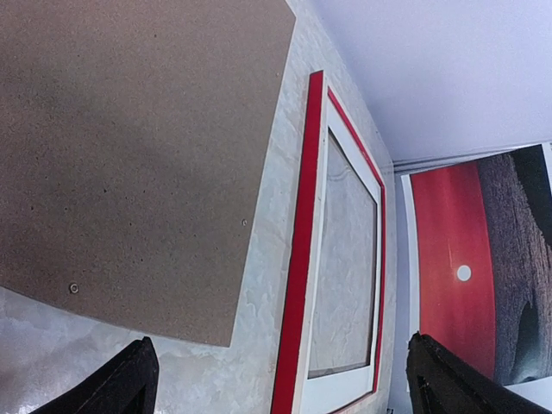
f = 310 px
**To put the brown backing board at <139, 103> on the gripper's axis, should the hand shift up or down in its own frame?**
up

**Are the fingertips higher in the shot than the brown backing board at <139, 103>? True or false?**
false

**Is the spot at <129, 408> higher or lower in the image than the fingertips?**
lower

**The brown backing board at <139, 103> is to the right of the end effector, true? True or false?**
false

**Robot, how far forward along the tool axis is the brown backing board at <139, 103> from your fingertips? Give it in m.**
0.104 metres

